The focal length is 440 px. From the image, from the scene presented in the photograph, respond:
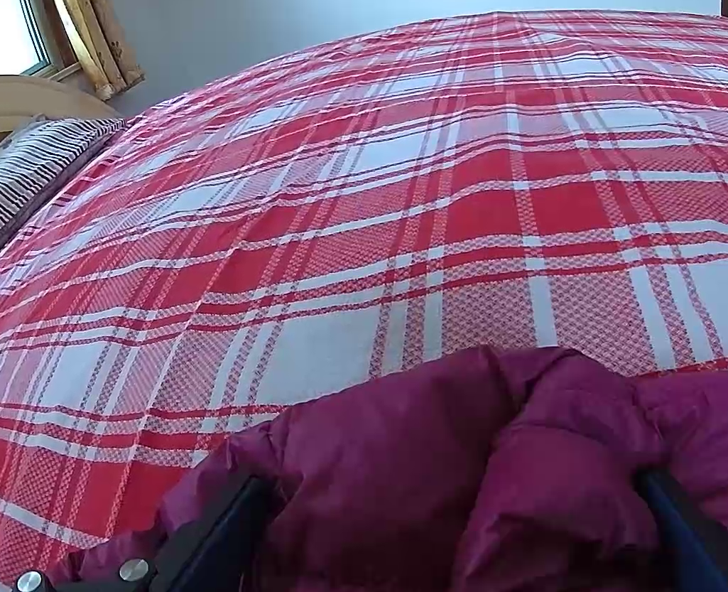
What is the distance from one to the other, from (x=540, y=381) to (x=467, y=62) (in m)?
0.42

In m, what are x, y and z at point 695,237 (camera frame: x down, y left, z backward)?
(-0.027, -0.126, -0.133)

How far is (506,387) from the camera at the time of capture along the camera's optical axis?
0.327ft

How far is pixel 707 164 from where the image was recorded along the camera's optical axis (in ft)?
0.55

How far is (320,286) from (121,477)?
118mm

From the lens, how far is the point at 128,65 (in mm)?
1256

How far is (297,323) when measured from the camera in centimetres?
17.6

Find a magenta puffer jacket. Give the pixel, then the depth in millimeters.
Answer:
(515, 557), 68 millimeters

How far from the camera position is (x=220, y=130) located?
0.48 metres

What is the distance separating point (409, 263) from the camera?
177 millimetres

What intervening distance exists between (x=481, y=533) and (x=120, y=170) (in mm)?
658

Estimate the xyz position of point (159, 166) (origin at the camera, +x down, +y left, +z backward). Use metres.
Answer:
(-0.154, 0.244, -0.459)

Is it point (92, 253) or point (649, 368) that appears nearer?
point (649, 368)

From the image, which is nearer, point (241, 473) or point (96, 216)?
point (241, 473)

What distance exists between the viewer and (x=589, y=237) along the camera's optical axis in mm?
151

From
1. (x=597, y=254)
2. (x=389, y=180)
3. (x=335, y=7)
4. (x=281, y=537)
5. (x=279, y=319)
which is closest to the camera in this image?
(x=281, y=537)

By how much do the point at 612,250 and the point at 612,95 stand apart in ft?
0.66

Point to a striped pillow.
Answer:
(3,195)

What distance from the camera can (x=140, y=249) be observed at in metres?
0.29
